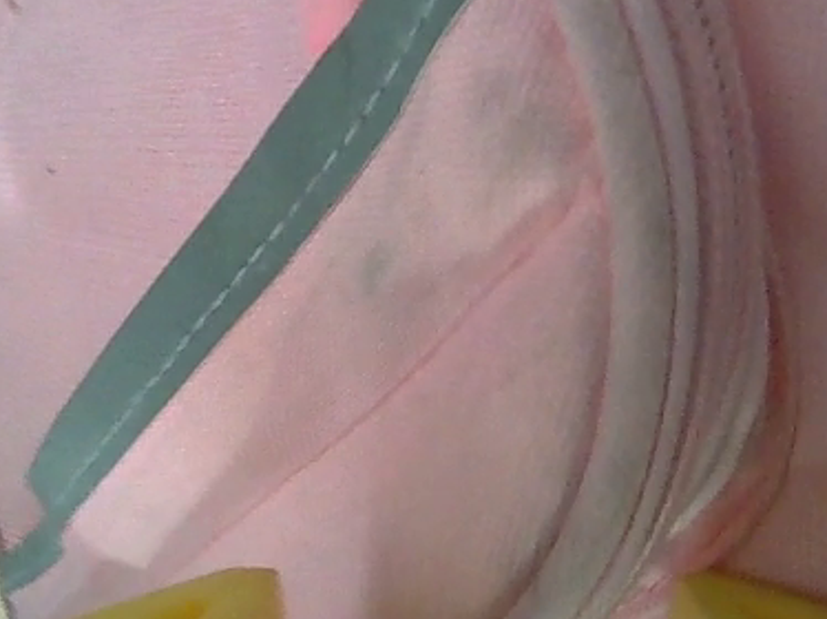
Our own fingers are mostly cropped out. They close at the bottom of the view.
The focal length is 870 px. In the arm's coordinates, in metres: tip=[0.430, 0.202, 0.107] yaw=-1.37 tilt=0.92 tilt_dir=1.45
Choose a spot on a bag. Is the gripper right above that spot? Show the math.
Bag: pixel (509, 200)
Going straight down, the gripper lands at: (495, 603)
Error right in the picture ≈ -0.003 m
Error up in the picture ≈ 0.044 m
Picture right, in the arm's axes = (cos(yaw), sin(yaw)) = (cos(-1.37), sin(-1.37)) = (0.199, -0.980)
Picture up, in the arm's axes = (-sin(yaw), cos(yaw)) = (0.980, 0.199)
Move = error right · picture right + error up · picture up = -0.003 · (0.199, -0.980) + 0.044 · (0.980, 0.199) = (0.043, 0.012) m
Target = tip + move = (0.430, 0.202) + (0.043, 0.012) = (0.473, 0.214) m
Distance to move = √(0.043² + 0.012²) = 0.045 m
Lined up (within 0.02 m)? 0.045 ≥ 0.02, so no
